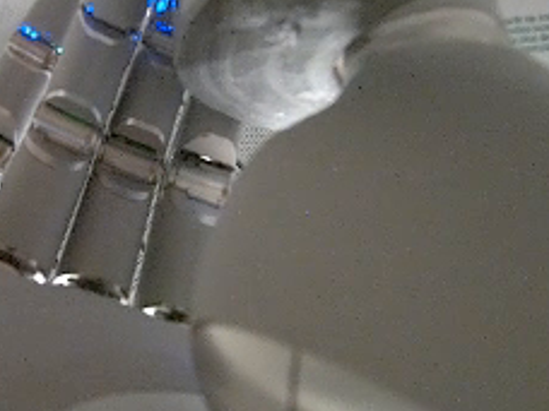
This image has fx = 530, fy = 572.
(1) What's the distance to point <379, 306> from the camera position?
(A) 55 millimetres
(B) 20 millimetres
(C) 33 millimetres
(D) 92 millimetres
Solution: (A) 55 millimetres
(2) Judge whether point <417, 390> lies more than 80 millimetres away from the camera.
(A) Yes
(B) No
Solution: (B) No
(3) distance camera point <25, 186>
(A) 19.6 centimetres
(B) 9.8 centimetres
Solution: (B) 9.8 centimetres
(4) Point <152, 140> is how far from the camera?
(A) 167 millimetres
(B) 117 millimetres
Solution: (B) 117 millimetres
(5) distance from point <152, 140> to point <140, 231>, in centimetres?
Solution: 2.0 centimetres
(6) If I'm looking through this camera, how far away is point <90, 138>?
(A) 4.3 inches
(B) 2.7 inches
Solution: (A) 4.3 inches
